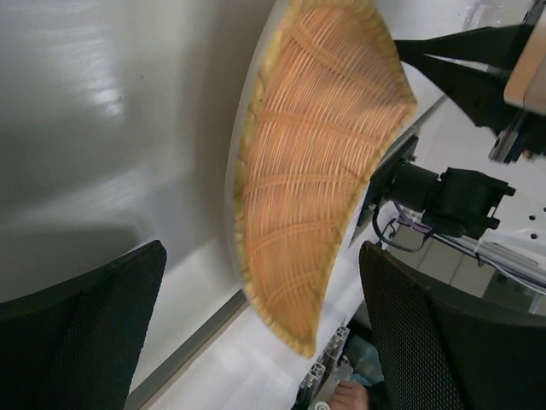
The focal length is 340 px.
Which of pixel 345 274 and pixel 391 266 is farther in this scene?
pixel 345 274

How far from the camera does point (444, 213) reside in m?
0.44

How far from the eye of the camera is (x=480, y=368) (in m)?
0.06

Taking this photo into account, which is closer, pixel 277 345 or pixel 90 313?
pixel 90 313

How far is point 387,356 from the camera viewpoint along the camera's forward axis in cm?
10.9

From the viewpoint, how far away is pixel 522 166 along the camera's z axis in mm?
656

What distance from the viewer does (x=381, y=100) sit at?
0.877ft

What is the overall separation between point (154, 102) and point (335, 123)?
15.4cm

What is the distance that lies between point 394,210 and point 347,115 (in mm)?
467

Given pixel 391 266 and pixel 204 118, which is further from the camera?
pixel 204 118

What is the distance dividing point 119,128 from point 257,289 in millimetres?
114

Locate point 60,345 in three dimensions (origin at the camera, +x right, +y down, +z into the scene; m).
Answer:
(-0.049, 0.032, 0.077)

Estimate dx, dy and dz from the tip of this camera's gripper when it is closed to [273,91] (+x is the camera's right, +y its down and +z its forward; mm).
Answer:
(6, -77, 25)

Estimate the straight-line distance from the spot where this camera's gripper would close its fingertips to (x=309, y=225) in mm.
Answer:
113

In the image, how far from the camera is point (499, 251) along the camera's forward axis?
67.3cm

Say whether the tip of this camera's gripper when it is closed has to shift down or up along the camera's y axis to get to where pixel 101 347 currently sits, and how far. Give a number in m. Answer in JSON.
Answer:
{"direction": "down", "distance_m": 0.023}

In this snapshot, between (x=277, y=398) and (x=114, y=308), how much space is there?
0.54m

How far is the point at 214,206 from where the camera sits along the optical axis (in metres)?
0.18

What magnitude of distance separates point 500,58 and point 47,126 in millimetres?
213

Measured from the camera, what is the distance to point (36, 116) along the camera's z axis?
93 millimetres

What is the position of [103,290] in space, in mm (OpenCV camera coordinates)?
(-49, 24, 96)

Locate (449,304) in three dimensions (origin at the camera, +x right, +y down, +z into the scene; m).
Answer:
(0.042, 0.023, 0.079)

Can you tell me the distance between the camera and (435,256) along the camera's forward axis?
3.25 meters

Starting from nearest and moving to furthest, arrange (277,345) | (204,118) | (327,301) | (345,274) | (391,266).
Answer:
(391,266) < (204,118) < (277,345) < (327,301) < (345,274)

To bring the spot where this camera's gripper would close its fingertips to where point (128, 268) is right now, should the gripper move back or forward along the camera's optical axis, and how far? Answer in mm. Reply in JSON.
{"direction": "back", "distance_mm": 37}

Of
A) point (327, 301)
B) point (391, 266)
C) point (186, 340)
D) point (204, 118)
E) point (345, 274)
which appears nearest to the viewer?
point (391, 266)
